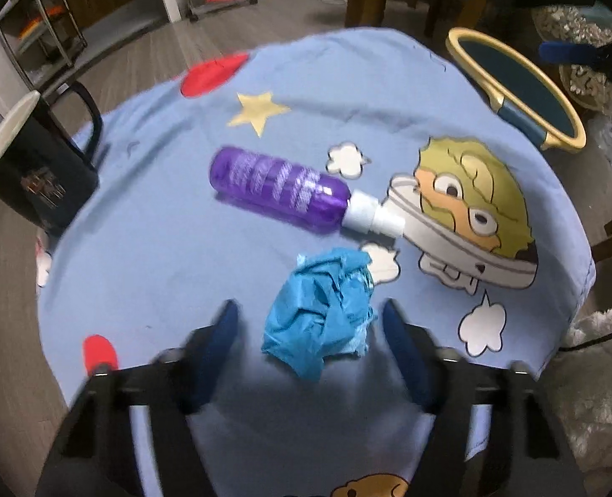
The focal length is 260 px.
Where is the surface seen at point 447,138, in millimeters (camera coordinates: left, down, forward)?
(-123, -96, 187)

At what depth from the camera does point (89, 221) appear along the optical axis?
15.8cm

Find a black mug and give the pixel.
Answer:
(32, 168)

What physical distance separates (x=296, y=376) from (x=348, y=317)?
1.87 inches

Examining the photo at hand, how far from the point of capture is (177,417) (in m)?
0.05

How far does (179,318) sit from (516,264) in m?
0.24

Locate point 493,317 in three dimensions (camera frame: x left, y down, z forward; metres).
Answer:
(-0.129, 0.049, 0.140)

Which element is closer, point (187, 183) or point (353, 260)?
point (353, 260)

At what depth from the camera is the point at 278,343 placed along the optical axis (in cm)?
10.9

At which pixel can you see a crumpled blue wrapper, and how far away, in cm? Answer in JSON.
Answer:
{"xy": [320, 317], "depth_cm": 11.4}

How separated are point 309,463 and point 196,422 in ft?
0.23

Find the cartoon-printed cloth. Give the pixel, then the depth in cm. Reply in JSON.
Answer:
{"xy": [154, 235], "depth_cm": 16.0}

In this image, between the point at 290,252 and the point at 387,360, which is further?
the point at 290,252

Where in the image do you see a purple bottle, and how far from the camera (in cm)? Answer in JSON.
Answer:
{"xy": [278, 187], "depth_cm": 14.6}

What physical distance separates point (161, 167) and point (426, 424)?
263 mm

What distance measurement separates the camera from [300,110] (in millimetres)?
196

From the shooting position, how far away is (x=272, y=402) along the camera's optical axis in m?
0.13

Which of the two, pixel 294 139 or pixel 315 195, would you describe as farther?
pixel 294 139

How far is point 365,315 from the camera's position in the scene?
126 millimetres

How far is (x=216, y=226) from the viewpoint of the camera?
163 millimetres

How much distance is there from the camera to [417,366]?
77 mm
